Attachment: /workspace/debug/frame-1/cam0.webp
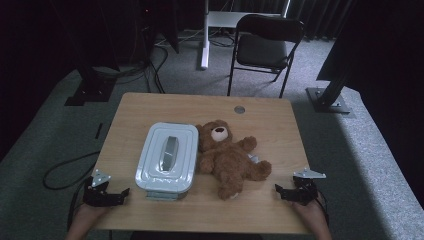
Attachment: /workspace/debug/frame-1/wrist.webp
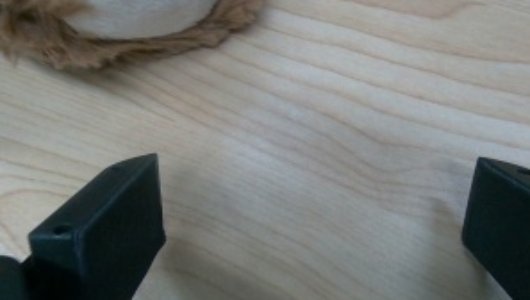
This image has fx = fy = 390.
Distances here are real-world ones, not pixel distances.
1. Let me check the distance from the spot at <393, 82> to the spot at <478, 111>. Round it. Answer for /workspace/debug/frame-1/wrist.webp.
Somewhere around 0.03 metres.
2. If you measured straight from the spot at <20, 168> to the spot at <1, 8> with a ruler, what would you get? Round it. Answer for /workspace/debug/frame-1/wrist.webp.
I'd say 0.05 metres.
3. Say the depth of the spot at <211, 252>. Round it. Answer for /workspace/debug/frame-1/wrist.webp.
Depth: 0.10 metres.
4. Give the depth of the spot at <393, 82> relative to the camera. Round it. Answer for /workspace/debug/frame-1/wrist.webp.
Approximately 0.12 metres.
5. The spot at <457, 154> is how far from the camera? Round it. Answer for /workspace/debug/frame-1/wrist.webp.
About 0.11 metres from the camera.
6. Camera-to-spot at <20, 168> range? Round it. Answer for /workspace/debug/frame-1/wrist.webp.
About 0.12 metres.
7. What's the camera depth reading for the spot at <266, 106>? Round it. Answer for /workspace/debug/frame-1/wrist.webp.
Depth: 0.12 metres.
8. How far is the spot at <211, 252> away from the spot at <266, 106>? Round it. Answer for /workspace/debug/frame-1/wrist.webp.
roughly 0.05 metres
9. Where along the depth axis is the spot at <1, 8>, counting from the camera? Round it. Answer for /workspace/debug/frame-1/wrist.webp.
Roughly 0.09 metres.
